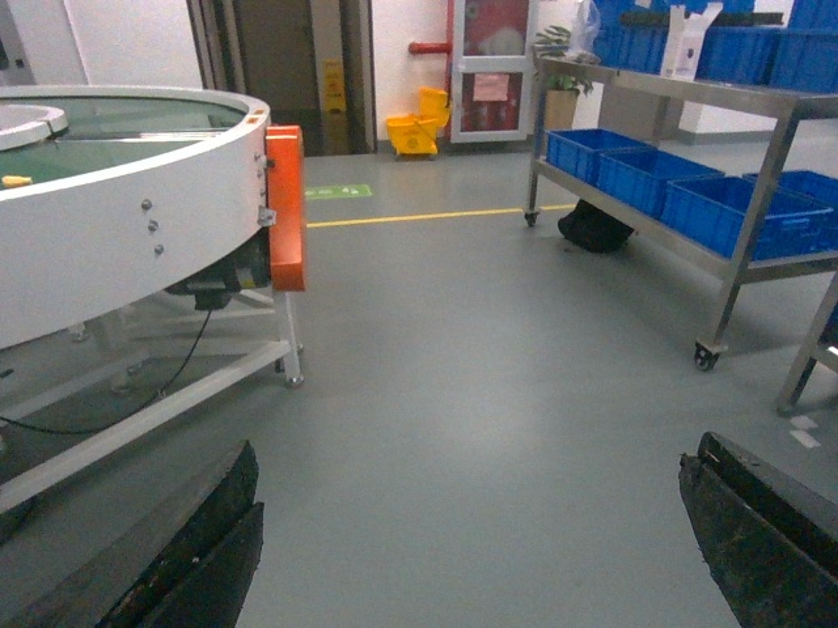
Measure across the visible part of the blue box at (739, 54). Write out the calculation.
Real size ~ 24.8 cm
Edges: (702, 52), (772, 56)
Size in the image = sqrt((772 - 702)**2 + (56 - 52)**2) = 70 px
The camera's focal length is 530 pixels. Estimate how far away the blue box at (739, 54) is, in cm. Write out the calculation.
Depth = focal length * real size / size in the image = 530 * 24.8 / 70 = 187.8 cm
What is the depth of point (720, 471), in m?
0.092
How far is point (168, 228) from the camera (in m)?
1.029
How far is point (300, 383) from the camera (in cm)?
179.1
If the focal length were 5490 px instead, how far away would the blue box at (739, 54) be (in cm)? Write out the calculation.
Depth = focal length * real size / size in the image = 5490 * 24.8 / 70 = 1945.0 cm
